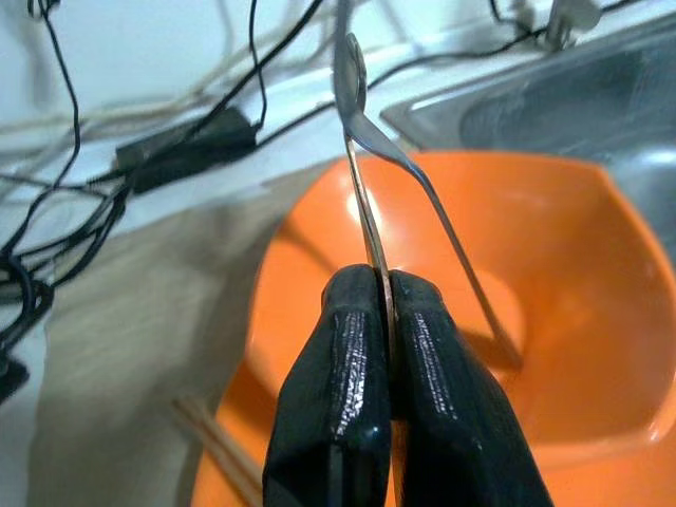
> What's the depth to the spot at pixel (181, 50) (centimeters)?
41.2 cm.
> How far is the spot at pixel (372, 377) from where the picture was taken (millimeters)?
62 mm.
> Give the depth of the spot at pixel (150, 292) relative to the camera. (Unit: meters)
0.310 m.
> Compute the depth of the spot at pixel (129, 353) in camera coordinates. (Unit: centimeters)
27.1 cm.
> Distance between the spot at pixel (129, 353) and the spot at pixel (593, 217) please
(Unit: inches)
11.2 in.
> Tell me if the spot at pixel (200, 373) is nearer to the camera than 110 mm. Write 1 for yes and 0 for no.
0
